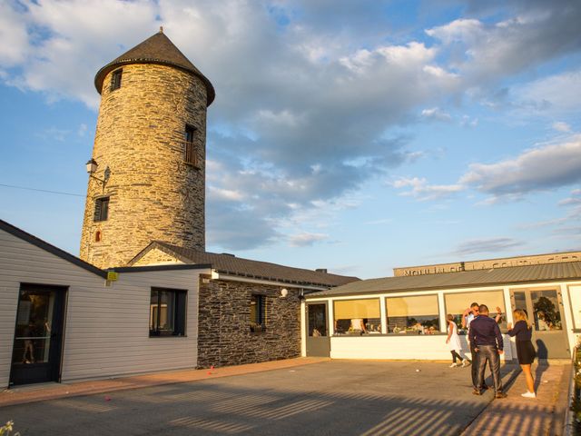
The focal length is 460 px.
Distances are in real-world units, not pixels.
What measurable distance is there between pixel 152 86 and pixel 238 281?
10.8m

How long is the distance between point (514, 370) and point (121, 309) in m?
10.4

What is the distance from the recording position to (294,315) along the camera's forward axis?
61.4ft

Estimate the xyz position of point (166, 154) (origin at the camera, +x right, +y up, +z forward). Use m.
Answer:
(-5.66, 2.88, 20.86)

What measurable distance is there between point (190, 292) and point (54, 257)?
4488mm

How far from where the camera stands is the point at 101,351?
11.4 metres

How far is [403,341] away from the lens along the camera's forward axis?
16.0m

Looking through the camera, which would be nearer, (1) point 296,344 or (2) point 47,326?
(2) point 47,326

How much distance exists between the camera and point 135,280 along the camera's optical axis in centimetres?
1258

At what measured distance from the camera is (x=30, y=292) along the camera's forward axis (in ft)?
33.8

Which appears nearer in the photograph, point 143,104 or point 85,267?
point 85,267

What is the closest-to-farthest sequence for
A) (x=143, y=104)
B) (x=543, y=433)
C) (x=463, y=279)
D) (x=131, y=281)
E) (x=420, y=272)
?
(x=543, y=433) < (x=131, y=281) < (x=463, y=279) < (x=143, y=104) < (x=420, y=272)

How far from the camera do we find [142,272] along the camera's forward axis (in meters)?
12.8

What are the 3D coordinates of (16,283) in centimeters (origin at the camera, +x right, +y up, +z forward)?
(-591, -142, 986)

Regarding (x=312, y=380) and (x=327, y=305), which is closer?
(x=312, y=380)

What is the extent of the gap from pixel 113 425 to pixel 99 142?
17725mm

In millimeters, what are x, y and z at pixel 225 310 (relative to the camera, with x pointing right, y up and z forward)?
(-2184, -3100, 15367)

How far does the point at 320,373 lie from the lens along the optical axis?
12.7 meters

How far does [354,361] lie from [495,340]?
8635mm

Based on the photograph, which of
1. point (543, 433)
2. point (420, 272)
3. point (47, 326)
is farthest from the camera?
point (420, 272)

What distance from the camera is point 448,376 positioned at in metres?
11.3

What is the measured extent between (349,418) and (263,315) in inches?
417

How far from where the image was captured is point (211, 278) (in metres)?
14.9
